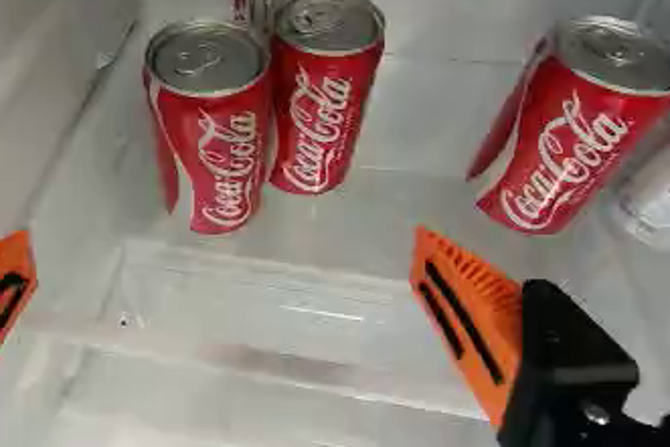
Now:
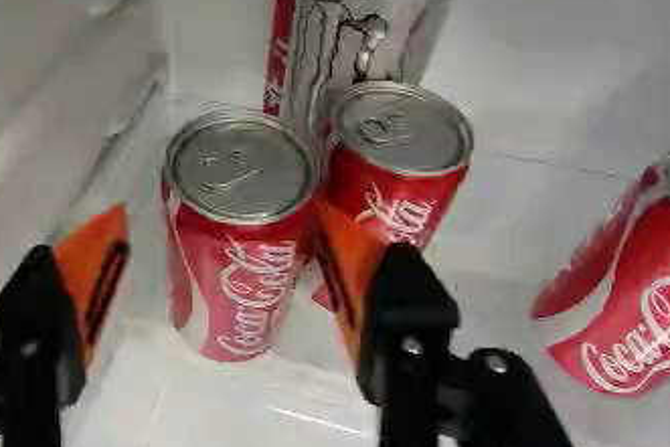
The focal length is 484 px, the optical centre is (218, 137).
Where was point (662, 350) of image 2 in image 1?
[561, 185]
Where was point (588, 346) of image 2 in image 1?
[505, 192]
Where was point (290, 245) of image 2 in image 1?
[251, 116]
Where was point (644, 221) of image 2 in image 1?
[536, 79]
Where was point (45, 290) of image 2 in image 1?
moved
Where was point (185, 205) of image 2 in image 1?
[164, 89]
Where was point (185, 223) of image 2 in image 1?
[165, 104]
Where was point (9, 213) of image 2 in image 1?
[18, 126]
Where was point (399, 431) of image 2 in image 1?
on the gripper
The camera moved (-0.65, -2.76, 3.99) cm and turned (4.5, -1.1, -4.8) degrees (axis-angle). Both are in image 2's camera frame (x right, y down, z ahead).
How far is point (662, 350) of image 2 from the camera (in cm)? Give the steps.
In image 1: (561, 185)
Lens distortion: too large to triangulate
Depth by eye: about 17.9 cm
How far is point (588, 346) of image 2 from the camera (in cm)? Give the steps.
In image 1: (505, 192)
Lens distortion: small
Without the rotation = (505, 192) rotated by (-4.5, 1.1, 4.8) degrees = (515, 257)
Shift in y = 257 - 346 = -89 px
Pixels from centre = 257 - 137 = 120 px
Depth = (focal length * move down - pixels from centre * move ahead) / shift = (484 * (-2.76) - 120 * 3.99) / (-89) = (-1335.84 - 478.8) / (-89) = -1814.64 / (-89) = 20.4 cm
